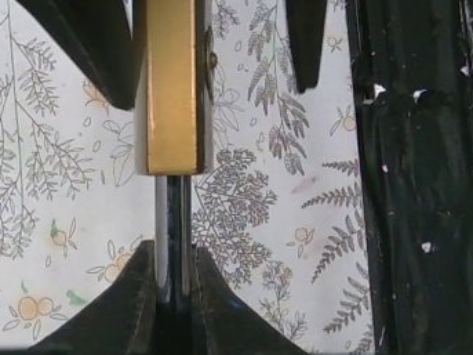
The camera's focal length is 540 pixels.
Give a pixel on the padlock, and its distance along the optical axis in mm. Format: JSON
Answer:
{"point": [171, 35], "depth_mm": 89}
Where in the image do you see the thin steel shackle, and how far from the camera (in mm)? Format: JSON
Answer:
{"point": [174, 207], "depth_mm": 96}
